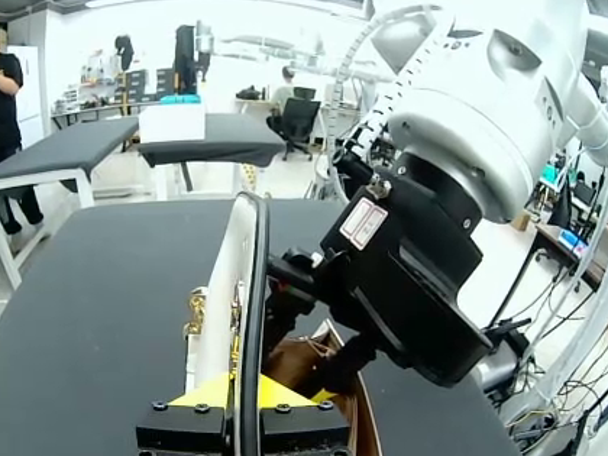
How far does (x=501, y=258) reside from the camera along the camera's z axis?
279.0 centimetres

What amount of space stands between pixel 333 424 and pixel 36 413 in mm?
347

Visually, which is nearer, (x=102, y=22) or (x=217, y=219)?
(x=217, y=219)

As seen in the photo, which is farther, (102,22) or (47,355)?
(102,22)

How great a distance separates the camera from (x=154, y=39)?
4.115 meters

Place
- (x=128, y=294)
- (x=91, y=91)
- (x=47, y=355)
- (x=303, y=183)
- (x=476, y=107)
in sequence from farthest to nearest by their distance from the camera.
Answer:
(x=91, y=91) > (x=303, y=183) > (x=128, y=294) > (x=47, y=355) > (x=476, y=107)

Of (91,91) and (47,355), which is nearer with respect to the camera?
(47,355)

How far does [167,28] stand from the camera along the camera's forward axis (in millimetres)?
4094

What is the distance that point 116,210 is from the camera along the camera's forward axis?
0.643m

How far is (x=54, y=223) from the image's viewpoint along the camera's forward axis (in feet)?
6.251

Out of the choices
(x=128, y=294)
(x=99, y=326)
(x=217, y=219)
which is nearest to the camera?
(x=99, y=326)

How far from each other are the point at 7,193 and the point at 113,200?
1.588m

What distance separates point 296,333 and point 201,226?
34.0cm

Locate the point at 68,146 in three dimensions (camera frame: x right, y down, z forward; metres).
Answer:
(-1.269, -0.511, 1.303)

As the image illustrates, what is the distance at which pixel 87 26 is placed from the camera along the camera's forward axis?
11.686ft

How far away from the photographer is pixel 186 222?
24.85 inches

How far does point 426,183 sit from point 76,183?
1.468 metres

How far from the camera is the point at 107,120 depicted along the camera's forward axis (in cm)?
212.9

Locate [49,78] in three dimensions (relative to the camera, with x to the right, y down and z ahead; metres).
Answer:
(-4.172, -2.883, 3.525)

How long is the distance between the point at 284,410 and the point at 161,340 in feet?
1.055

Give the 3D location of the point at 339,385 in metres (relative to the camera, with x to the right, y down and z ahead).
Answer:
(0.029, 0.110, 0.197)

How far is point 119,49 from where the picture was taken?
377.2cm

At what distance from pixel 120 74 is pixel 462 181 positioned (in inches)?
219.36
